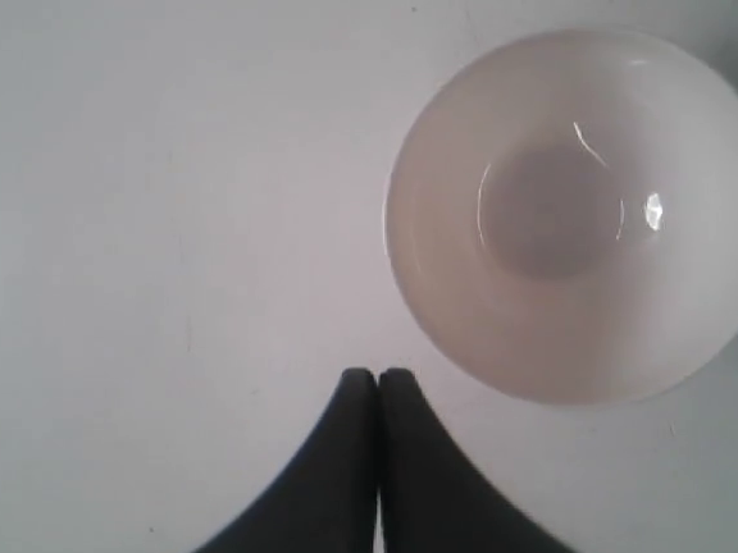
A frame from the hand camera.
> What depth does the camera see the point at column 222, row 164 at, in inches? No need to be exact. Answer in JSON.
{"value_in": 10}
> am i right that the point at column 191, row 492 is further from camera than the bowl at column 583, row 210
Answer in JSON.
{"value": true}
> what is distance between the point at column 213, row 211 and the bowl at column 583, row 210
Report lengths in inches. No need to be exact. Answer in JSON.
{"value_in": 6}
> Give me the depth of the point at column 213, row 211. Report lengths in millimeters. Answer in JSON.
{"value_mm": 264}
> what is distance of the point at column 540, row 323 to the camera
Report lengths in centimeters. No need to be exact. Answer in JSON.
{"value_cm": 24}
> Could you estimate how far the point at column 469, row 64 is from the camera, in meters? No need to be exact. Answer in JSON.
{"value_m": 0.23}
